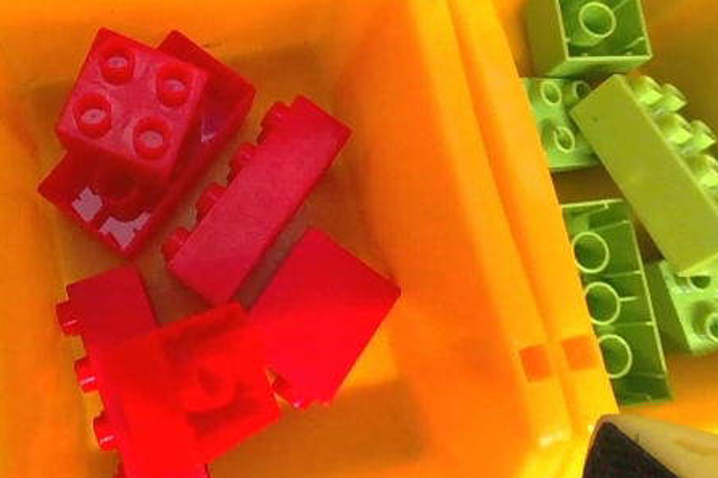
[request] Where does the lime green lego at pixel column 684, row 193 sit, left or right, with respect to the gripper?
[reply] Going by the photo, right.
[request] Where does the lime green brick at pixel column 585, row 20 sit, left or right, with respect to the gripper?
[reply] Going by the photo, right.
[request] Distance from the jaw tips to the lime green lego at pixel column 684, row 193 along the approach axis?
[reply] 9.7 centimetres forward.
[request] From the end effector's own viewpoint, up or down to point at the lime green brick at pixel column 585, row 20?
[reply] The gripper should go up.
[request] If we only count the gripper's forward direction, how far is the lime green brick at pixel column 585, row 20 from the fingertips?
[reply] 15.8 centimetres.
